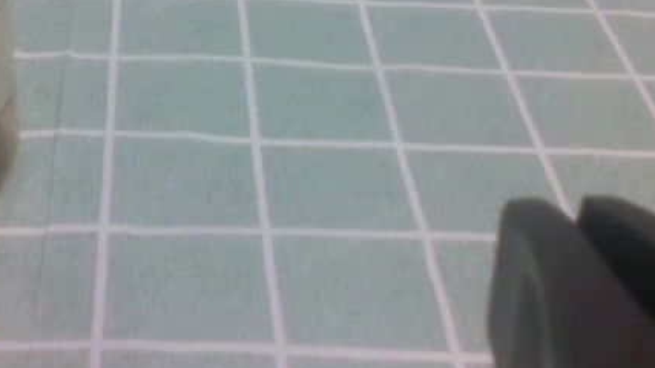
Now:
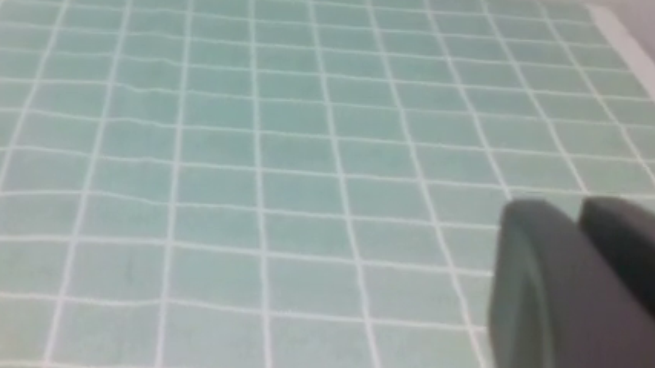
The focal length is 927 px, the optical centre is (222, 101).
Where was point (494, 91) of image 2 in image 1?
out of view
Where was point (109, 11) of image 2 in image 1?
out of view
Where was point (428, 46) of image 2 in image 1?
out of view
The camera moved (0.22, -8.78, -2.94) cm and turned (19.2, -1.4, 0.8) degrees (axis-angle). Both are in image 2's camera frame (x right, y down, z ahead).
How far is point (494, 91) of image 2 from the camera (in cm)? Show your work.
Same point in image 1: out of view, so can't triangulate
Estimated depth ≈ 75.7 cm
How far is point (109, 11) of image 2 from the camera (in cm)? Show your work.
Same point in image 1: out of view, so can't triangulate
Estimated depth ≈ 81.6 cm
